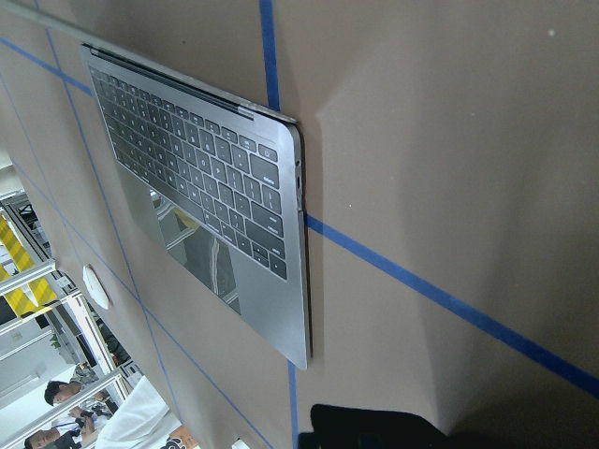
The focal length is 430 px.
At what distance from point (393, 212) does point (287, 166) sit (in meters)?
0.07

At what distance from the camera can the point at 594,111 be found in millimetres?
130

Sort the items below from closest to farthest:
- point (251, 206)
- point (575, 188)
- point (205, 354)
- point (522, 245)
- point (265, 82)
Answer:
point (575, 188) → point (522, 245) → point (265, 82) → point (251, 206) → point (205, 354)

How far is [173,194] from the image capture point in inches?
15.53

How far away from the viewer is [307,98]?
0.726ft

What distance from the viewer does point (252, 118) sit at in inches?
9.92

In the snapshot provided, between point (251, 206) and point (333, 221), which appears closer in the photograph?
point (333, 221)

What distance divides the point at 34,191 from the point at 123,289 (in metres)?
0.55

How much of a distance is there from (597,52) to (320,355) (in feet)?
0.89

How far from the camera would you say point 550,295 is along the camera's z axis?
0.17 metres

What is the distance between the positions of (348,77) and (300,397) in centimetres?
30.6

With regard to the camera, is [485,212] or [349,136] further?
[349,136]

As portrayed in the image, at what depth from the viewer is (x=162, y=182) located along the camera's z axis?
15.93 inches

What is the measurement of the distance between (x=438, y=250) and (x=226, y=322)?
1.021 ft

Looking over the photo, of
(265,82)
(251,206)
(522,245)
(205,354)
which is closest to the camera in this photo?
(522,245)

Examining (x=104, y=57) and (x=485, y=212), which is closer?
(x=485, y=212)

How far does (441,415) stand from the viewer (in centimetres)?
25.3

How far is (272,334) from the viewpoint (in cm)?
36.5

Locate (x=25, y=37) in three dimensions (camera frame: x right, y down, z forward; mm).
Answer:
(-362, -245, 567)

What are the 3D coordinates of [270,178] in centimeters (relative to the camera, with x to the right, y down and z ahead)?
(-1.7, -2.7, 26.2)

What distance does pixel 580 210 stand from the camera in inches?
5.74

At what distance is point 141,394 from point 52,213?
0.54m

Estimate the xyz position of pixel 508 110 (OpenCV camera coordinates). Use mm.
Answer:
(72, -39, 149)
